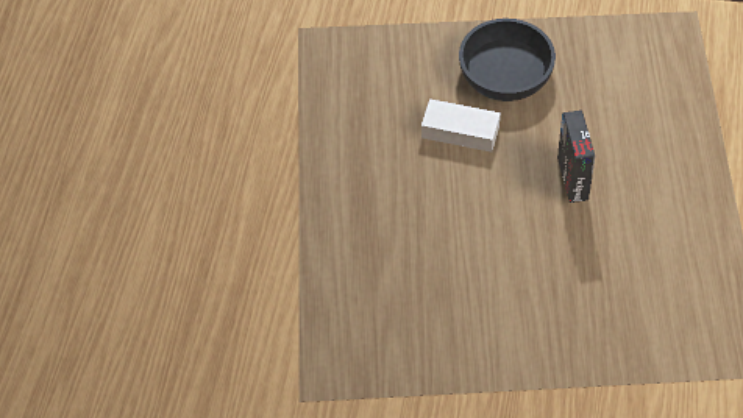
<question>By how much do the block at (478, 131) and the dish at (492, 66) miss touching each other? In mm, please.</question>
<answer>15 mm</answer>
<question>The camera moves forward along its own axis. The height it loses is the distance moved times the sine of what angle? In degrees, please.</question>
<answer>57°</answer>
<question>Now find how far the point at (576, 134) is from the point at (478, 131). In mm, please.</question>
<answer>90 mm</answer>
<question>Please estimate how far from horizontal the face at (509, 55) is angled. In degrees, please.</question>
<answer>0°</answer>
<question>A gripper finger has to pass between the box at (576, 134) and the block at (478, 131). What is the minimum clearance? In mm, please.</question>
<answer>50 mm</answer>
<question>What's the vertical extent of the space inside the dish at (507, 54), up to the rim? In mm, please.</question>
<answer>17 mm</answer>
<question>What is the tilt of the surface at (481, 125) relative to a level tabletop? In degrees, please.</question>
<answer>0°</answer>
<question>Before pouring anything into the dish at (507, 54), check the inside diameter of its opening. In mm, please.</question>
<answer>71 mm</answer>
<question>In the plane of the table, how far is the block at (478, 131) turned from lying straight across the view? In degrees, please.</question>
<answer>16°</answer>
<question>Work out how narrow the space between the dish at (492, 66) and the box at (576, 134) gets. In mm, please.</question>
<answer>54 mm</answer>
